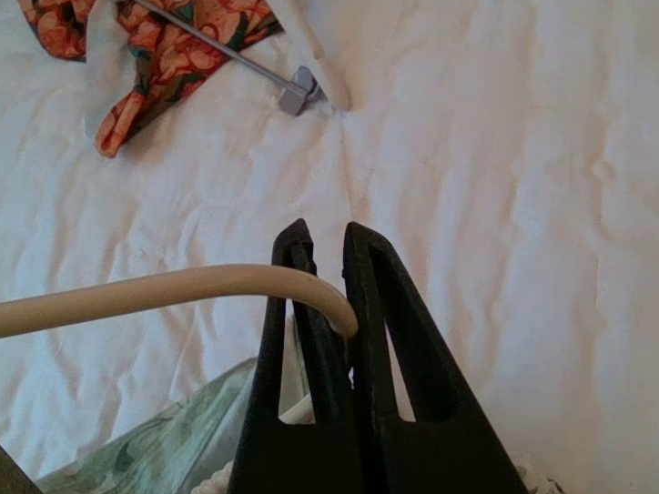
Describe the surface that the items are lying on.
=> A wrinkled white cloth, like a bedsheet or quilt.
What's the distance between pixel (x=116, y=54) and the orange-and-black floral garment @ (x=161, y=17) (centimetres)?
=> 7.2cm
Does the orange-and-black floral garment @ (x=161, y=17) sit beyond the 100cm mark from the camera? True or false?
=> False
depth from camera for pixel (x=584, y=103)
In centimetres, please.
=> 52.2cm
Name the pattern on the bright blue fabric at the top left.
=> The fabric is orange-red, with a floral pattern.
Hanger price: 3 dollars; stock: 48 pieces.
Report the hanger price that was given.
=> The hanger price is 3 dollars.
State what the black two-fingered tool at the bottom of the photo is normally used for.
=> It is a gripper, used for grasping and holding objects.
